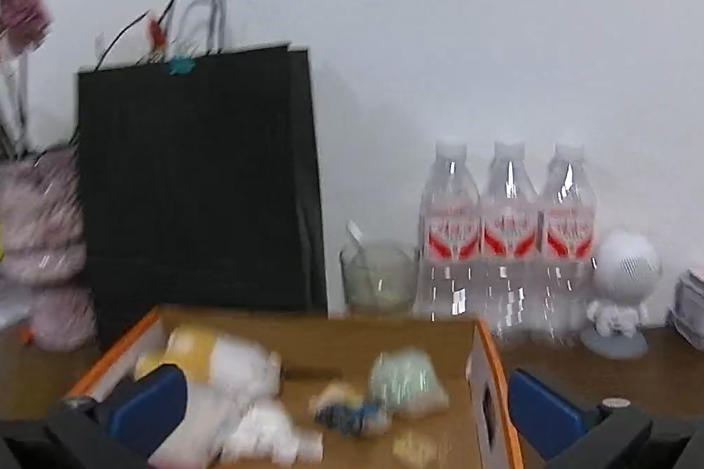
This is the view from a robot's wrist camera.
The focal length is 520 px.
How wide does the pale green packet at (406, 377) measure in cm? Round it. Number only. Answer: 6
what is distance of the white figurine at (625, 290) to the camera
Use cm. Round it. Number only. Answer: 50
Camera-to-orange cardboard box at (118, 351) range in cm? Round it. Number only. Answer: 43
Tell me the distance from the viewpoint to the pale green packet at (406, 377). Use cm. Round it. Number only. Answer: 43
what is distance of the black paper bag at (201, 179) to the camera
Use cm. Round it. Number only. Answer: 48
